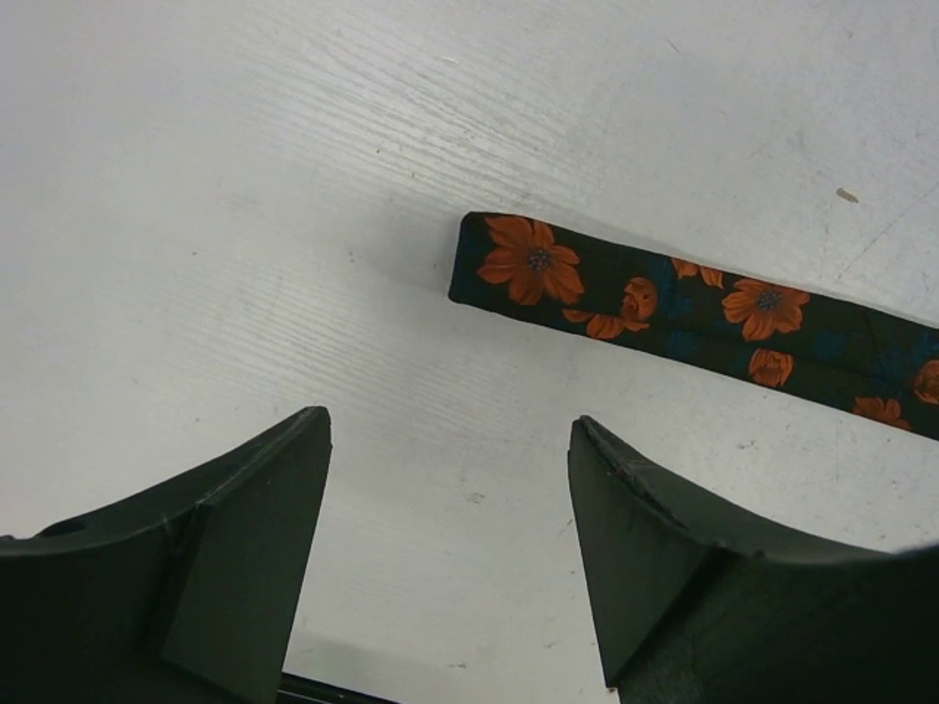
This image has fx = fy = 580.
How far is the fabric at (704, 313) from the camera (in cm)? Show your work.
Real span ~ 4.7 cm
Opposite edges: (691, 362), (717, 269)
Apparent span = sqrt((717 - 691)**2 + (362 - 269)**2) = 97 px
Depth = focal length * real span / apparent span = 580 * 4.7 / 97 = 28.1 cm
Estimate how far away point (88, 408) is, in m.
0.27
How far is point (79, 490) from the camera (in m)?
0.28
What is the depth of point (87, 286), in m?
0.26
